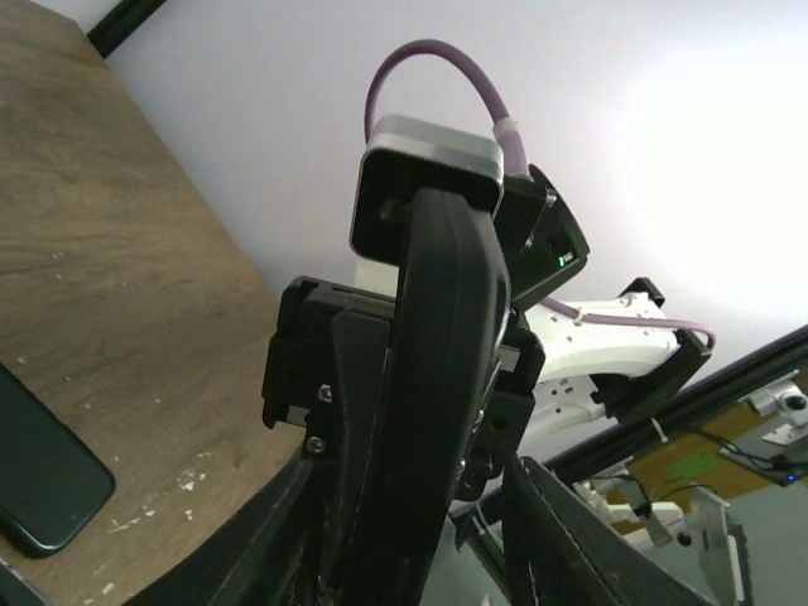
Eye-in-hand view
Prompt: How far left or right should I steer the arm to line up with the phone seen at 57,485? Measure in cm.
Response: 24.2 cm to the left

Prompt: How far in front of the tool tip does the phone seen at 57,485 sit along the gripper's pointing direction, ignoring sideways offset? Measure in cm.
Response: ~18.1 cm

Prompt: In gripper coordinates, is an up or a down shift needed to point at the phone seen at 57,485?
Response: down

